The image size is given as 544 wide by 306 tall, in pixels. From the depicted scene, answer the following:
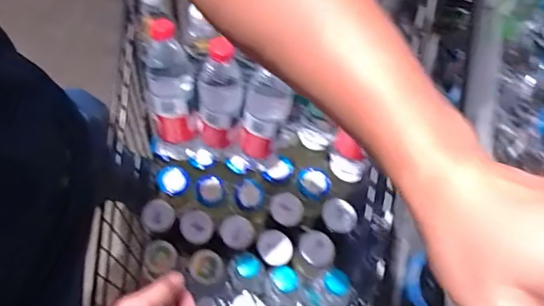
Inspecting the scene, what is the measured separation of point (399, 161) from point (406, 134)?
1.4 cm

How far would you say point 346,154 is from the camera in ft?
2.578

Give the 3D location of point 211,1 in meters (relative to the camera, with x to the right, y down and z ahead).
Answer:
(-0.037, -0.092, 0.291)

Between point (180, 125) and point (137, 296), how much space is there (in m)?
0.334

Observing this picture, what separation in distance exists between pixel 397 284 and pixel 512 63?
358 millimetres

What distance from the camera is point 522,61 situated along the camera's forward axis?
22.74 inches

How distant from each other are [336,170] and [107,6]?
3.586ft

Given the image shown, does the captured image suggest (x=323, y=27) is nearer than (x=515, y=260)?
No

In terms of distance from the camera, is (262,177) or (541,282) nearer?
(541,282)

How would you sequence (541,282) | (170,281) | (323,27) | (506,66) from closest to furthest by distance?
(541,282) < (323,27) < (170,281) < (506,66)

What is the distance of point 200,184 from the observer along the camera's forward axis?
77.8cm

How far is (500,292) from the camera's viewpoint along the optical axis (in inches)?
8.36

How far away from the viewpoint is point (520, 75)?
1.900 ft

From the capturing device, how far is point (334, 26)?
0.273 metres

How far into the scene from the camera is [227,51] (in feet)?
2.084

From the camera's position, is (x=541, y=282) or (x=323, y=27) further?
(x=323, y=27)

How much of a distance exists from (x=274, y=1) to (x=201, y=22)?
1.319 feet

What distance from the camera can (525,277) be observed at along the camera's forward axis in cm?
20.7

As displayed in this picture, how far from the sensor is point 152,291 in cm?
46.9

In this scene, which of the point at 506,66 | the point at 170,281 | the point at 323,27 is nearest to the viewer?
the point at 323,27

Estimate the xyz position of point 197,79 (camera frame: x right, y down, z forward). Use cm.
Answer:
(-11.1, -11.0, 71.6)

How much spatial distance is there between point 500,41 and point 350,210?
0.316m

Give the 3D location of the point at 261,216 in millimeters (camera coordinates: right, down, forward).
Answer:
(-20, 109, 857)
